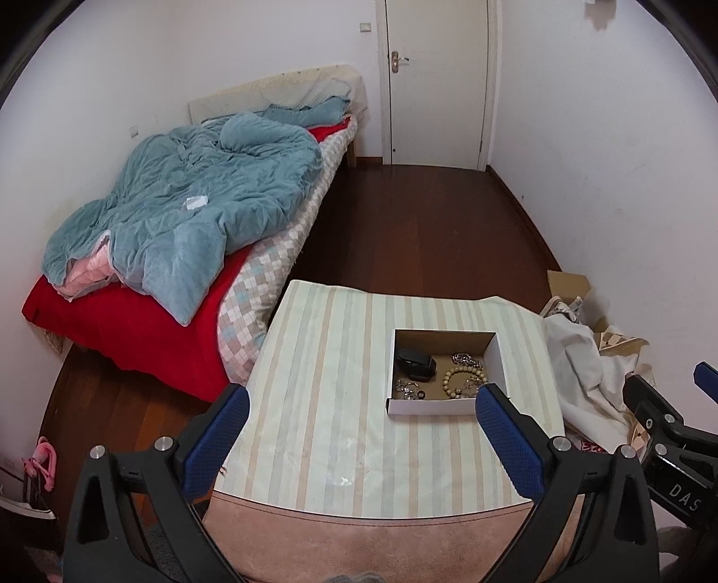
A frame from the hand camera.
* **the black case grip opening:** 66 mm
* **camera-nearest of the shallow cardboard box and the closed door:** the shallow cardboard box
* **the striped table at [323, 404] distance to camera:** 433 mm
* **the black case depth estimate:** 421 mm
